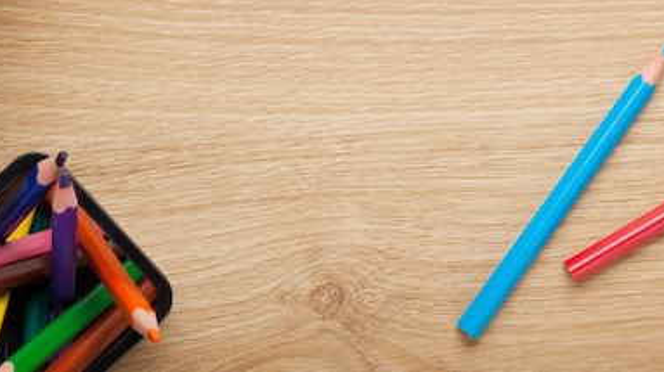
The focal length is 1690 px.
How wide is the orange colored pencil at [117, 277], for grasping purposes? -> ~1.0 cm
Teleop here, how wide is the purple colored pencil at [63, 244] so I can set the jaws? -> ~0.9 cm
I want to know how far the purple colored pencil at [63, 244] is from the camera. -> ~64.0 cm
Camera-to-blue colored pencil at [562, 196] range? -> ~73.5 cm
